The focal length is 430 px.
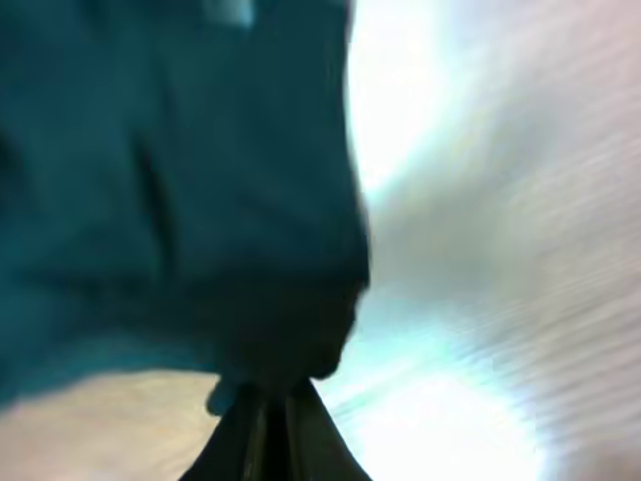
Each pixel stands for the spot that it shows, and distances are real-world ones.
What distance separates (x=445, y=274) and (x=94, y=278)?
9.34 inches

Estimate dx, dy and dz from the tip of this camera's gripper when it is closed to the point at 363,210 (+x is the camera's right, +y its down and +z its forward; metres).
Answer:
(0.037, -0.054, 0.189)

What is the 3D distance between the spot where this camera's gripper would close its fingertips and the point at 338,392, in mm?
221

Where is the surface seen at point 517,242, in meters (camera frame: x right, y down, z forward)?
(0.117, 0.001, 0.274)

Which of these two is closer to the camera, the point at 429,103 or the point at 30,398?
the point at 429,103

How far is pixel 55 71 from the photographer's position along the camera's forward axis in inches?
10.34

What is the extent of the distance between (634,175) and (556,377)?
0.415ft

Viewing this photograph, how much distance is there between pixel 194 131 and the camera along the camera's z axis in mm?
270

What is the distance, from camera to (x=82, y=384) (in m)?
0.331

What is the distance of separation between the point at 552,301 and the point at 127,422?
317 millimetres

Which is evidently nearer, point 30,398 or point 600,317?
point 600,317

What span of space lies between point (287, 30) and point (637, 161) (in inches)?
8.43

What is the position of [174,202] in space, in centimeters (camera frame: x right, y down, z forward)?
(-9.6, -2.5, 27.5)

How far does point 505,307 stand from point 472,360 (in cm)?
3.9

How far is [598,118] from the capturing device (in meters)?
0.259

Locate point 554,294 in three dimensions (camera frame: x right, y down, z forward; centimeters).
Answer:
(14.0, 3.3, 27.5)

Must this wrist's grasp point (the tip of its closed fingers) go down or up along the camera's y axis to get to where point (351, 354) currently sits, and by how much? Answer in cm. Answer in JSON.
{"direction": "down", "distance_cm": 4.3}

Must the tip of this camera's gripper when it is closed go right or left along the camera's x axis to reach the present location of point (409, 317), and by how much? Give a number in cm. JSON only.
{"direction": "right", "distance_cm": 6.7}

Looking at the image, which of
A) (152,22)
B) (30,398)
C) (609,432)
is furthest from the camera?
(30,398)

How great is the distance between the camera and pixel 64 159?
0.272 meters

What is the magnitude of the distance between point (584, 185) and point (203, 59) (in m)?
0.239

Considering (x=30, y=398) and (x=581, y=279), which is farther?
(x=30, y=398)

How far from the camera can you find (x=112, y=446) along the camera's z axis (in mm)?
336

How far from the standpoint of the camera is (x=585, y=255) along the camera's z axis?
0.886 feet

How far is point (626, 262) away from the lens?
268mm

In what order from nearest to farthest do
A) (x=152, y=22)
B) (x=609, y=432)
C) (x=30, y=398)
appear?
(x=152, y=22) → (x=609, y=432) → (x=30, y=398)

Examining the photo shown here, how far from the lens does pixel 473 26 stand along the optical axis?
26.1 cm
